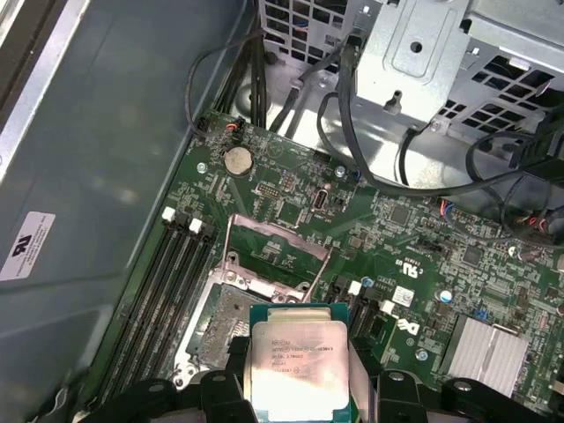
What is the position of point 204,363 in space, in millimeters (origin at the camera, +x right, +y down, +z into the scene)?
(-53, 103, 241)

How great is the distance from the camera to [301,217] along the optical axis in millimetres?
253

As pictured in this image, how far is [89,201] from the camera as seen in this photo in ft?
0.566

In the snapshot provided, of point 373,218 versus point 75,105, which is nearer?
point 75,105

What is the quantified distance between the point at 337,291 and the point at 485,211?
12.9cm

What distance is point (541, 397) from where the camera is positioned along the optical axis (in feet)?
0.781

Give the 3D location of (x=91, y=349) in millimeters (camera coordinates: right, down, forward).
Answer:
(-133, 95, 245)

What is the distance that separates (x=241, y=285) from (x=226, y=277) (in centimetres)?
1.1

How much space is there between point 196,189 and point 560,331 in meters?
0.277

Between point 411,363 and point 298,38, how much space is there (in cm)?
24.0

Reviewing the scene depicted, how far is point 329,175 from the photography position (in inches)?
10.05

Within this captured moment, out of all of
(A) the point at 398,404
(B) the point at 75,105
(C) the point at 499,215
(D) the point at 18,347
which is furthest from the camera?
(C) the point at 499,215

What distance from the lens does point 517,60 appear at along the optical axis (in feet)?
0.597

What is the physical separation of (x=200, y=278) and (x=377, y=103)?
163 millimetres

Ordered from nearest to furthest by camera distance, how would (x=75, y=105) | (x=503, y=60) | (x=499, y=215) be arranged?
(x=75, y=105) → (x=503, y=60) → (x=499, y=215)

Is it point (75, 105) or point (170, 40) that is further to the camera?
point (170, 40)

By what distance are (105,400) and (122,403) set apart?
0.182 meters

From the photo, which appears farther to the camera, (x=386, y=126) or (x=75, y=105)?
(x=386, y=126)

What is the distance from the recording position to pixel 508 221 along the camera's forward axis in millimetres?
246

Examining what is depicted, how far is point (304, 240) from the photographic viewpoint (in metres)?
0.251

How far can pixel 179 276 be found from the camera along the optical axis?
0.248 metres

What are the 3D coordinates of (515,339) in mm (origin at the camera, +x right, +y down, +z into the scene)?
(160, 84, 234)

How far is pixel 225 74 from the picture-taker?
27.6 cm
